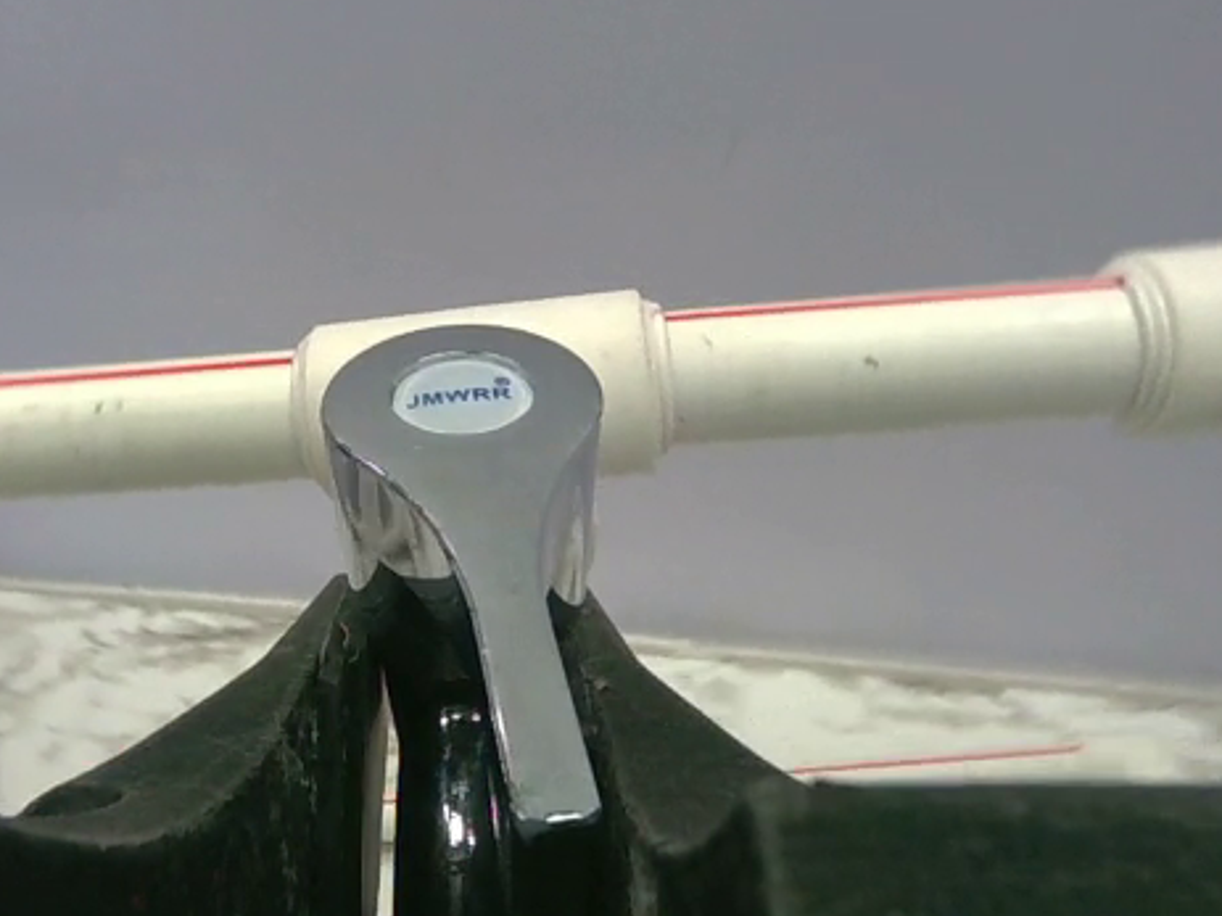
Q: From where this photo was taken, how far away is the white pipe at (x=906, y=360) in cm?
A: Looks like 17.9 cm.
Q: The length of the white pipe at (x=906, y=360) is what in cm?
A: Around 8.1 cm long.
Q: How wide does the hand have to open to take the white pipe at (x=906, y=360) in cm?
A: About 2.3 cm across.
